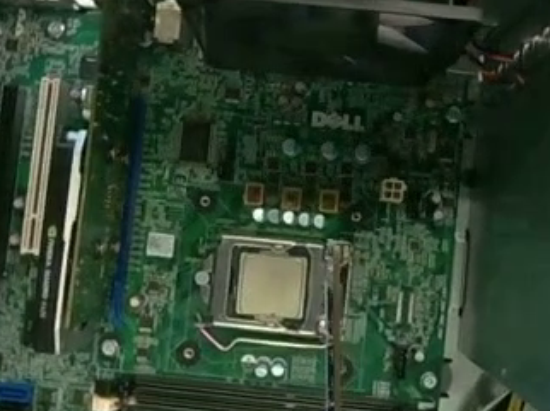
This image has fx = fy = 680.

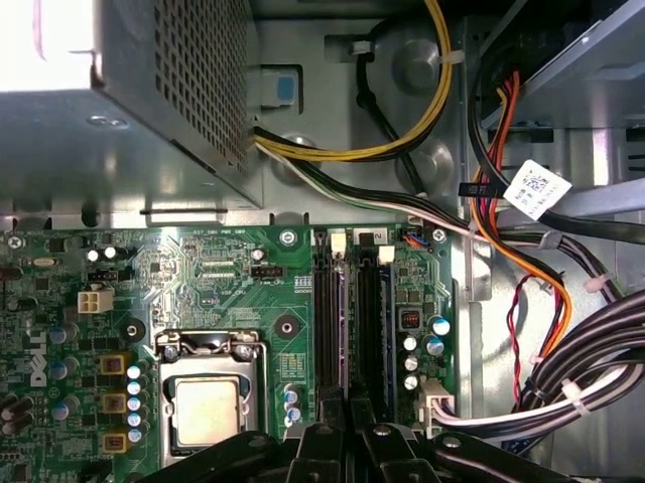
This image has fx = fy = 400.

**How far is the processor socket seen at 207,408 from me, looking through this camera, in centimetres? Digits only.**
18.5

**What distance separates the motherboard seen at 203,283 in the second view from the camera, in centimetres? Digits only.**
19.2

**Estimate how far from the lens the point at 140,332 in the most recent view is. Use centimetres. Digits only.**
19.1

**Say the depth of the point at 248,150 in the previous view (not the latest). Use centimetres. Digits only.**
33.6

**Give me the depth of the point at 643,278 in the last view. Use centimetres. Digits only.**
20.8

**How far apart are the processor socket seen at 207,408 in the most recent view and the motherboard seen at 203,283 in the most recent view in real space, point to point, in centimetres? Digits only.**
5.8

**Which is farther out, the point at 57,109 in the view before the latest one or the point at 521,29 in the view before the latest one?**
point at 57,109 in the view before the latest one

